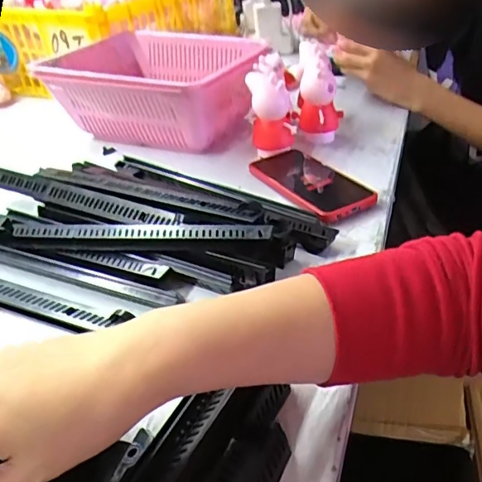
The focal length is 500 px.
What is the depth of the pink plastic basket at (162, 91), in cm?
69.8
